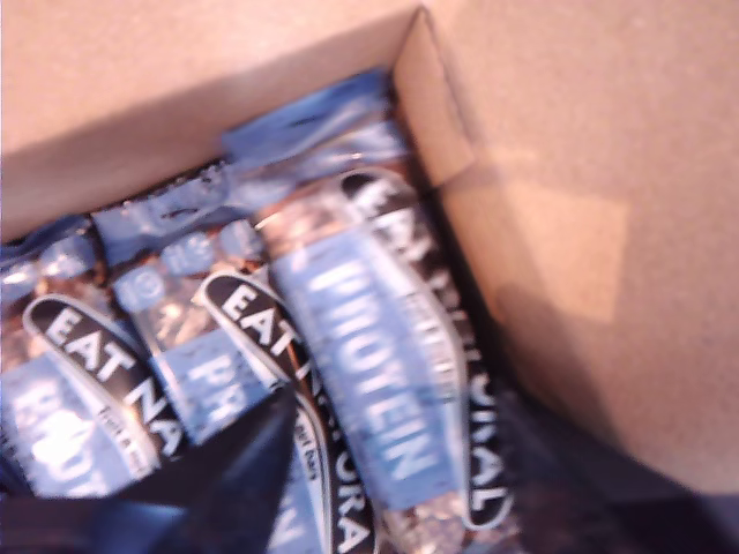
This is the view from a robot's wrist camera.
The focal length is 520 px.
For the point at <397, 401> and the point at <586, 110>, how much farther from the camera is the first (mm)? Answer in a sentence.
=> Along the optical axis, the point at <397, 401> is offset behind the point at <586, 110> by 41 millimetres.
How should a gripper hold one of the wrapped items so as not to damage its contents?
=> Grip it gently across its sides.
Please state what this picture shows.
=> The picture shows several Eat Natural protein bars in blue, black and clear wrappers inside a cardboard box.
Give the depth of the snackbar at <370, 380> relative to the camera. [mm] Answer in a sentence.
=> The snackbar at <370, 380> sits 121 millimetres from the camera.
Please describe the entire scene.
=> Several wrapped Eat Natural protein bars lie side by side in a brown cardboard box, grouped towards the left and centre of the view. The right side of the view is taken up by plain cardboard with patches of light and shadow. Dark, blurred shapes, probably the gripper's fingers, extend into the view from the bottom edge.
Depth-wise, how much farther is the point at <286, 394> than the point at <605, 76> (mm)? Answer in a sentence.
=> Measured from the camera, the point at <286, 394> sits behind the point at <605, 76> by 46 millimetres.
